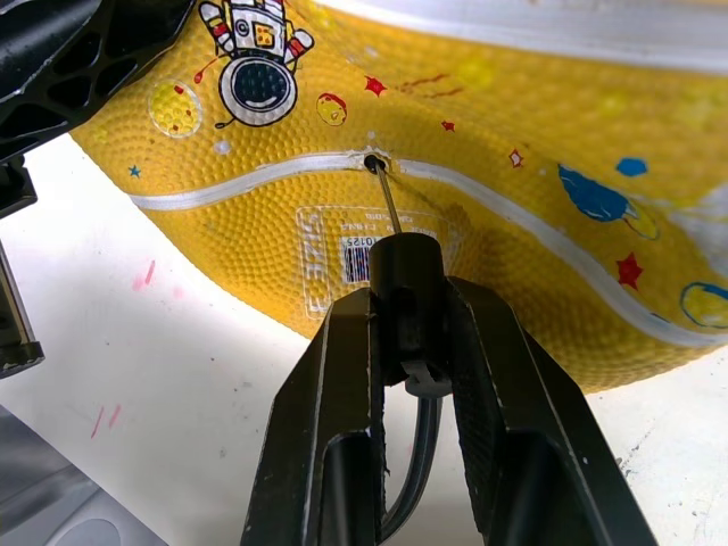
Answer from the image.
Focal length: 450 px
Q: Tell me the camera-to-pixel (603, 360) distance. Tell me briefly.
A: The distance from the camera to pixel (603, 360) is 82 millimeters.
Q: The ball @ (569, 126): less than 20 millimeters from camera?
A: No
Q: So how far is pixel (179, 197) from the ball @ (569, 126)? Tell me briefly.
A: Measured in 3D, the distance from pixel (179, 197) to the ball @ (569, 126) is 98 millimeters.
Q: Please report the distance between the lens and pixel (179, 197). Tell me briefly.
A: The distance between the lens and pixel (179, 197) is 116 millimeters.
